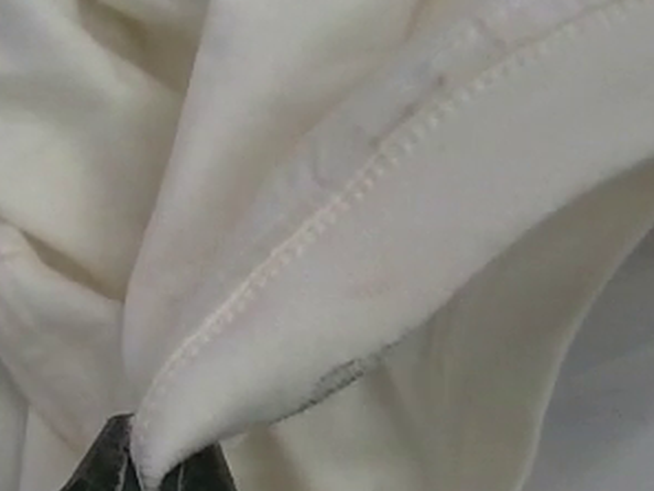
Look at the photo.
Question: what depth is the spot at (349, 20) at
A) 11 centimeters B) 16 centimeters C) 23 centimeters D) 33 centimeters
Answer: B) 16 centimeters

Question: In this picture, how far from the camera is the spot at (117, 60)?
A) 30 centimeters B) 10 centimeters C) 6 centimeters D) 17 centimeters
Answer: D) 17 centimeters

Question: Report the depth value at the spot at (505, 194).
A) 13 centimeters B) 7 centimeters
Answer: A) 13 centimeters

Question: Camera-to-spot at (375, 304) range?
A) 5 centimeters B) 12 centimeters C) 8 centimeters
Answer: B) 12 centimeters

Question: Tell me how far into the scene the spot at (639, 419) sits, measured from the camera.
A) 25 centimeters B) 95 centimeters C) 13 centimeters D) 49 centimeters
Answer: A) 25 centimeters

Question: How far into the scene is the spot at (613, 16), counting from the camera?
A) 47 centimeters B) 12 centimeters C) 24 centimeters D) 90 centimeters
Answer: B) 12 centimeters

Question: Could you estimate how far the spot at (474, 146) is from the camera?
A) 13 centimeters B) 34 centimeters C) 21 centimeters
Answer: A) 13 centimeters

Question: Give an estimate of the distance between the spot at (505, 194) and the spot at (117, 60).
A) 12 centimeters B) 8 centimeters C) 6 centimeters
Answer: B) 8 centimeters

